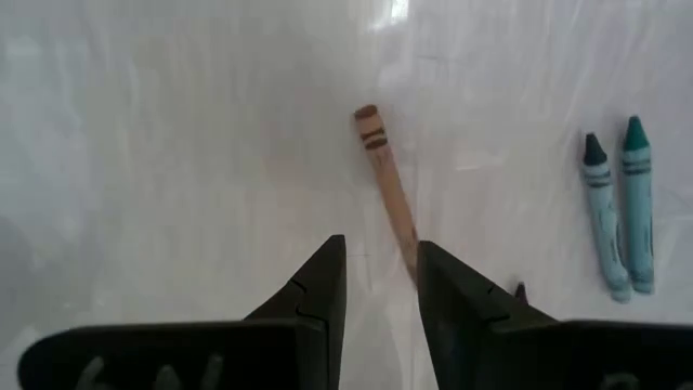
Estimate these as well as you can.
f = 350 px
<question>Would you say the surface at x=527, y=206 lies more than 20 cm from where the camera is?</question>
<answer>no</answer>
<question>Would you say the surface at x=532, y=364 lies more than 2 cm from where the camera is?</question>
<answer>yes</answer>
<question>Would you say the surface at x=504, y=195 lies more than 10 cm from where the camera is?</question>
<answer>yes</answer>
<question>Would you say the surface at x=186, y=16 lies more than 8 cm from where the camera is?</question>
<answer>yes</answer>
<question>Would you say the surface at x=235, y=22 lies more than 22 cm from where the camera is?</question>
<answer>no</answer>
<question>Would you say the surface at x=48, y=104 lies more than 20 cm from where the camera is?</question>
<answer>no</answer>
